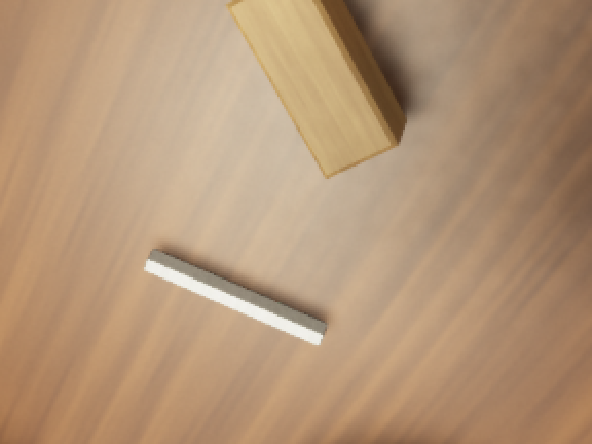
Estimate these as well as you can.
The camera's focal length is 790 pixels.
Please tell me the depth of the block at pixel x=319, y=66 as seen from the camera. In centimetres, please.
17.2 cm
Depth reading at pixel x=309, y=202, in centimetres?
21.0 cm
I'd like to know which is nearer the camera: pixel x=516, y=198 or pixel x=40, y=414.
pixel x=516, y=198
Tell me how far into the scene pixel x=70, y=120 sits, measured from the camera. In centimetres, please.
21.6 cm
